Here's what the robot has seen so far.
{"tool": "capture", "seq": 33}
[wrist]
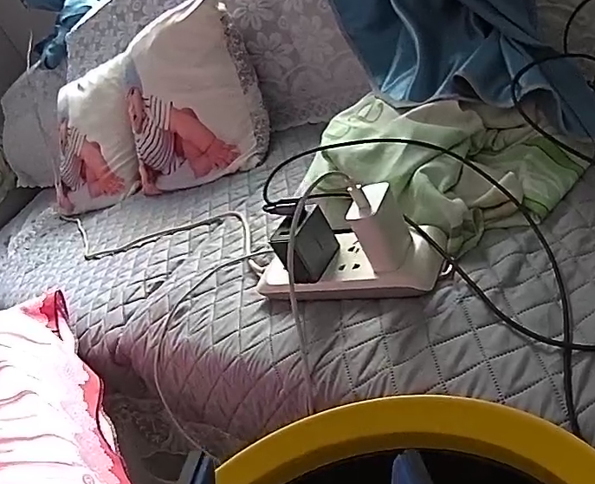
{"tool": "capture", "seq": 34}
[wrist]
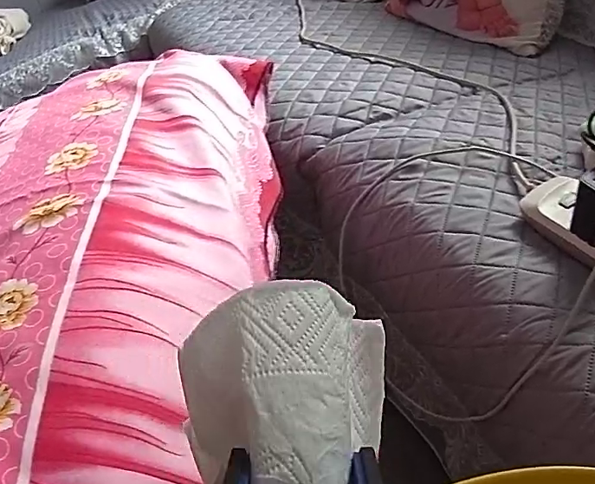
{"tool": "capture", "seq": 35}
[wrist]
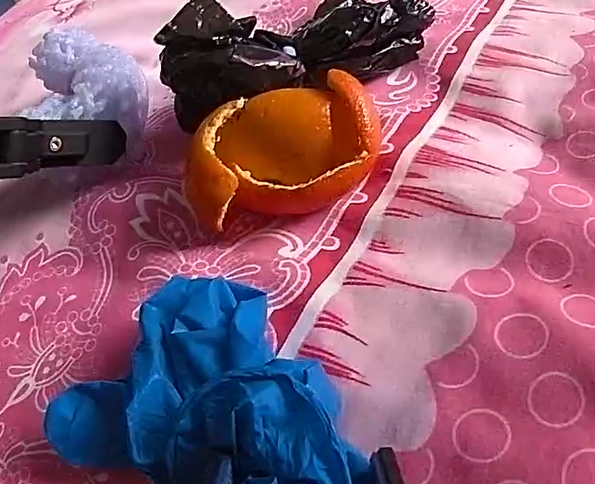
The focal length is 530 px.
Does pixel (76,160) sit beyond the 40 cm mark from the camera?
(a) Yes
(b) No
b
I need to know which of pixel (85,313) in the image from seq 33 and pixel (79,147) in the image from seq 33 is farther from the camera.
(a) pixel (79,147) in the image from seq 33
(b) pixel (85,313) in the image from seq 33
a
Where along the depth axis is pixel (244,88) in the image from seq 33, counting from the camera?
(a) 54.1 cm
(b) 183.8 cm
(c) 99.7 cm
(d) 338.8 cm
c
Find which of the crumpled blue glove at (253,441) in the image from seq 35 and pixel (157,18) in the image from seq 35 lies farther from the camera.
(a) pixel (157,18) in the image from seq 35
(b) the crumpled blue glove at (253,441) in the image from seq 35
a
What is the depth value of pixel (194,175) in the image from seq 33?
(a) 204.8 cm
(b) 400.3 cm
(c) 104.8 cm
c
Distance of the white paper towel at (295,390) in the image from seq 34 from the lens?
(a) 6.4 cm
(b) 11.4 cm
b
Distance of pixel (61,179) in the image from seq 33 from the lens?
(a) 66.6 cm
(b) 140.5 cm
b
